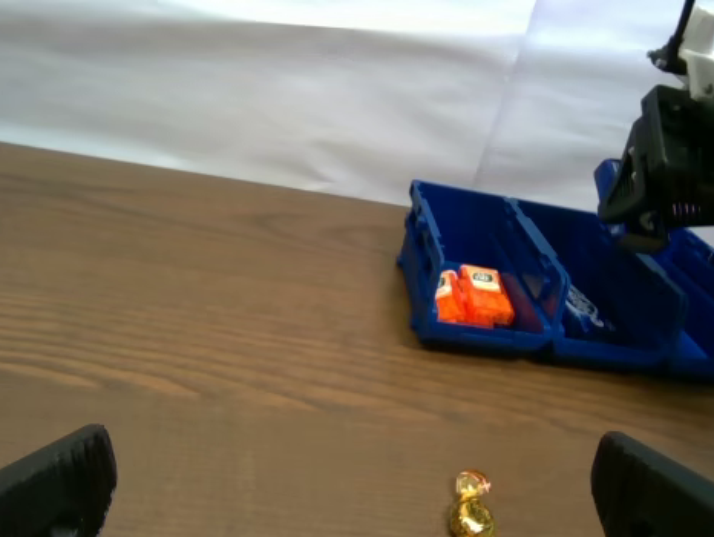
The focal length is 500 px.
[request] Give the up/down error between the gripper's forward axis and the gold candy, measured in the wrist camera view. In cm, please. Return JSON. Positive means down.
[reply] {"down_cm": 16.1}
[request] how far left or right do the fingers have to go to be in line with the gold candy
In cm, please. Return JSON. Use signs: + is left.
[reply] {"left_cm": -6.3}
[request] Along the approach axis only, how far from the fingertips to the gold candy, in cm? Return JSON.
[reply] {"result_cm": 11.8}
